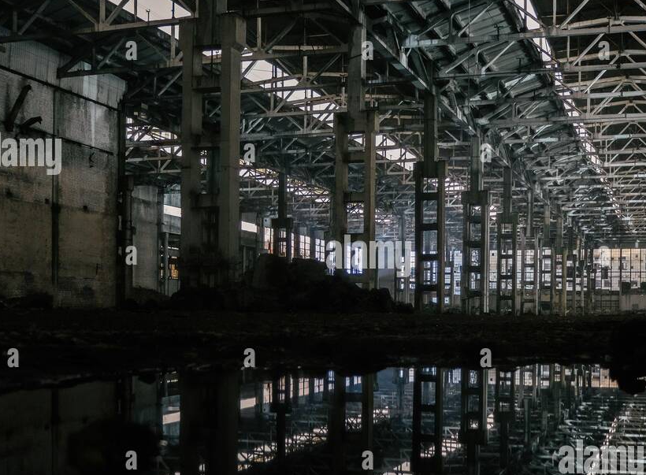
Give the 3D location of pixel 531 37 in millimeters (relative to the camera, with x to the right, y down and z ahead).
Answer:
(5562, -5307, 19263)

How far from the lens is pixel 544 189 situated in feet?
144

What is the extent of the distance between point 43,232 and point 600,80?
61.1 ft

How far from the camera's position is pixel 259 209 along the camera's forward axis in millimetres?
47804

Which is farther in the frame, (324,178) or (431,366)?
(324,178)

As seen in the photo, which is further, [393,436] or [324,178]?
[324,178]

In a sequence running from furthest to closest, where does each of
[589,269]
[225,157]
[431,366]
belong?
[589,269] > [225,157] > [431,366]

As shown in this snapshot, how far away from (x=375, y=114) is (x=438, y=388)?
15.5 metres

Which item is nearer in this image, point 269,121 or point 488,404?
point 488,404

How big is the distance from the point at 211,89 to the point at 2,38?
8248 mm

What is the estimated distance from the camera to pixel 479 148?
29.5 m

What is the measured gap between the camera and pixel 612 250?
77.9 metres

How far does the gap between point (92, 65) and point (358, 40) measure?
339 inches

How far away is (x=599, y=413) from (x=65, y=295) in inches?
817

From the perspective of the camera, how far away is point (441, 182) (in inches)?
930

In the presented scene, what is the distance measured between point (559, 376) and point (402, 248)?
42448 mm

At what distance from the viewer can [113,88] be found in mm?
25572

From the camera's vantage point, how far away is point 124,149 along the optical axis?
2569 cm

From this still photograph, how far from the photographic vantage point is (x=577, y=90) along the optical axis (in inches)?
1014

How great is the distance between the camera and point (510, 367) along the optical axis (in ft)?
23.1

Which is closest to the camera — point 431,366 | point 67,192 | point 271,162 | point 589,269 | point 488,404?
point 488,404

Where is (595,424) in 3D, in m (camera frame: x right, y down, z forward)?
(1.55, 1.06, 3.92)

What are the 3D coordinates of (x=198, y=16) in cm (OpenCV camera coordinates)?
(-244, -433, 1475)
